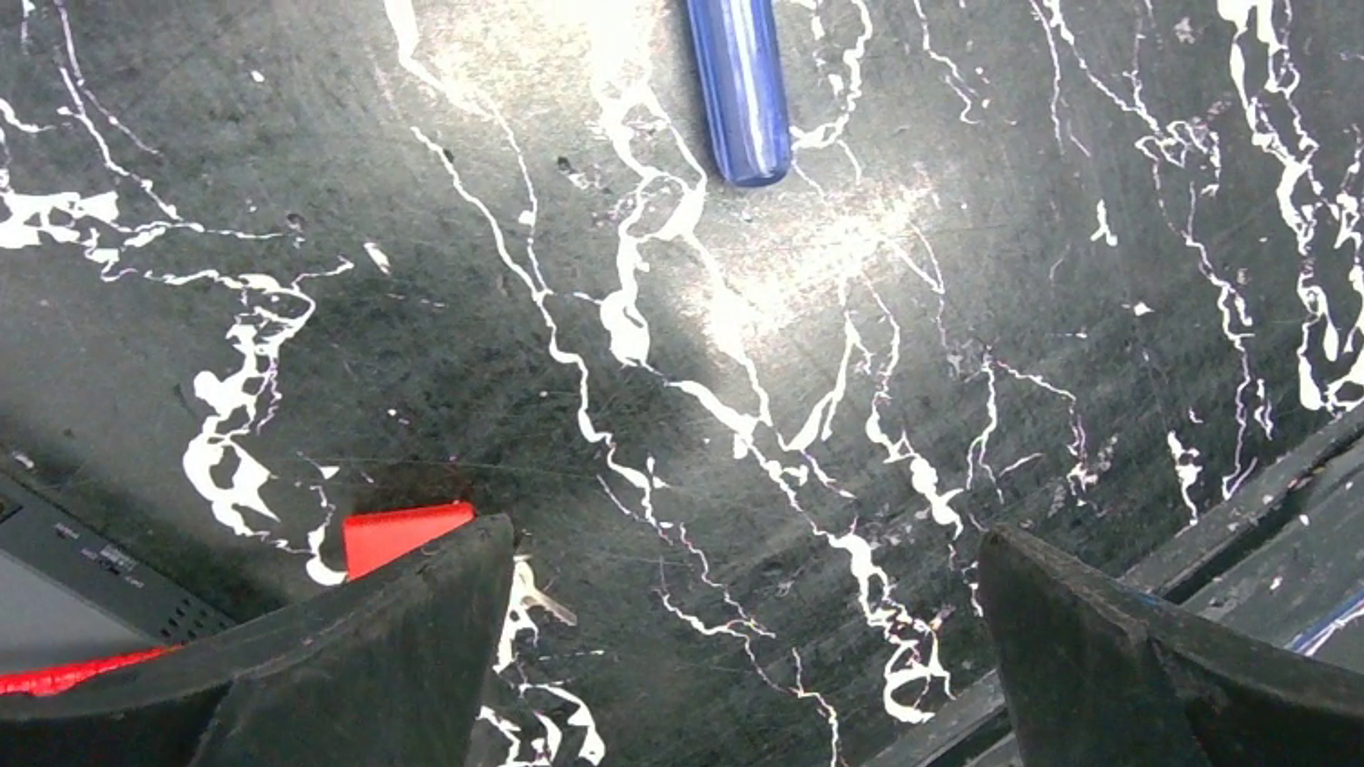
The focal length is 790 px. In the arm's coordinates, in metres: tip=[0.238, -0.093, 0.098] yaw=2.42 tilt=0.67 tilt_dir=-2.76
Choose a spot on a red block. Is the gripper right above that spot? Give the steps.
Red block: pixel (381, 535)
Going straight down, the gripper lands at: (647, 424)
Error right in the image ≈ -0.071 m
Error up in the image ≈ -0.016 m
Image right, in the arm's axes = (cos(yaw), sin(yaw)) = (cos(2.42), sin(2.42)) = (-0.751, 0.661)
Image up, in the arm's axes = (-sin(yaw), cos(yaw)) = (-0.661, -0.751)
Move = error right × image right + error up × image up = -0.071 × (-0.751, 0.661) + (-0.016) × (-0.661, -0.751) = (0.064, -0.035) m
Goal = tip + move = (0.238, -0.093) + (0.064, -0.035) = (0.302, -0.128) m
Length of the move = √(0.064² + (-0.035)²) = 0.073 m
Lined up (within 0.02 m)? 0.073 ≥ 0.02, so no
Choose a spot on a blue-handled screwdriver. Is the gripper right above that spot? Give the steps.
Blue-handled screwdriver: pixel (733, 37)
Going straight down, the gripper lands at: (647, 424)
Error right in the image ≈ 0.021 m
Error up in the image ≈ 0.100 m
Image right, in the arm's axes = (cos(yaw), sin(yaw)) = (cos(2.42), sin(2.42)) = (-0.751, 0.661)
Image up, in the arm's axes = (-sin(yaw), cos(yaw)) = (-0.661, -0.751)
Move = error right × image right + error up × image up = 0.021 × (-0.751, 0.661) + 0.100 × (-0.661, -0.751) = (-0.082, -0.061) m
Goal = tip + move = (0.238, -0.093) + (-0.082, -0.061) = (0.156, -0.154) m
Length of the move = √((-0.082)² + (-0.061)²) = 0.102 m
Lined up (within 0.02 m)? 0.102 ≥ 0.02, so no
